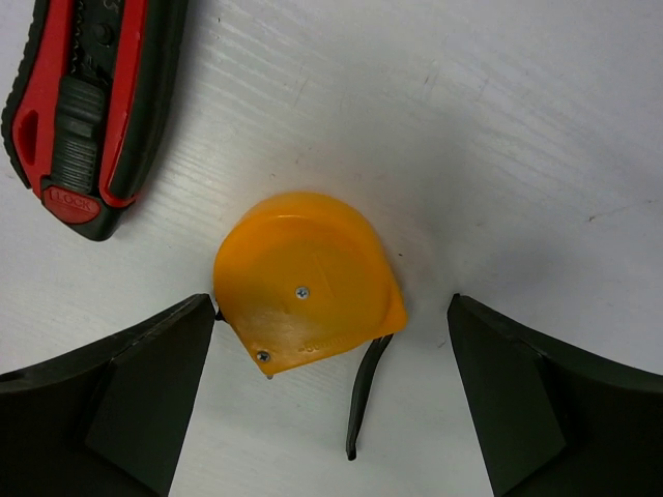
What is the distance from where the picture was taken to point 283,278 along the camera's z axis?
0.12m

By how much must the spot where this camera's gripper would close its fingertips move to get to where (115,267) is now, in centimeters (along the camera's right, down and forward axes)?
(-7.8, -1.3, 0.1)

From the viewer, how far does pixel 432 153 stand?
12.5 centimetres

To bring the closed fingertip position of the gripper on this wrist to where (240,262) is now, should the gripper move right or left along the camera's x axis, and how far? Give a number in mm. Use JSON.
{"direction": "left", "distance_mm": 26}

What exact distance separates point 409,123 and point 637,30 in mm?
63

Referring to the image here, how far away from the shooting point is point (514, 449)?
0.310ft

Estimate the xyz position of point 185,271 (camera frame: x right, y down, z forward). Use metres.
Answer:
(-0.052, 0.009, 0.149)

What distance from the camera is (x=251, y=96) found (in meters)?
0.12

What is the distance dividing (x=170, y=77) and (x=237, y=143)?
0.03 m

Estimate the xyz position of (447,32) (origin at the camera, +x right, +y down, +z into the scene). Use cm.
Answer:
(3.2, -5.8, 11.0)

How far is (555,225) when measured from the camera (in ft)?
0.43

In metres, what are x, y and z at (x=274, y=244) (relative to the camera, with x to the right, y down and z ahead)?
(-0.016, -0.001, 0.120)

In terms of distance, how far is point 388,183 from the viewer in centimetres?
13.0

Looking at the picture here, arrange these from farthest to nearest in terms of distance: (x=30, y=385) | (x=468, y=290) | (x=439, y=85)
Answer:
(x=468, y=290), (x=439, y=85), (x=30, y=385)

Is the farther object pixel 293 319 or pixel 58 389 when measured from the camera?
pixel 293 319

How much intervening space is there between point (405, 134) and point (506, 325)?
0.06 m

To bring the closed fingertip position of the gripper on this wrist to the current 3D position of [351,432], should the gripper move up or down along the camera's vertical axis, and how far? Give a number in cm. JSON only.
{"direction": "down", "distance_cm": 6.0}

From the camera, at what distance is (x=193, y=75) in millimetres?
119

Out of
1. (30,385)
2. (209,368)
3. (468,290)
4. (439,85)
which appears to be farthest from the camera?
(209,368)

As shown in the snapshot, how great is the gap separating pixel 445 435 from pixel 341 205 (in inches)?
4.62

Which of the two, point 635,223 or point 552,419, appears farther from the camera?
point 635,223

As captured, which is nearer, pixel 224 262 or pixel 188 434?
pixel 224 262

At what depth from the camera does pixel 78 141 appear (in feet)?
0.37

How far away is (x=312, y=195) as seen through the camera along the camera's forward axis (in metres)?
0.13

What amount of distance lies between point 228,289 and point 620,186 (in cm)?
12.6

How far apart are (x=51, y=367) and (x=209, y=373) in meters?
0.09

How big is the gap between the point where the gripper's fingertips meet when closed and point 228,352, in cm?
4.8
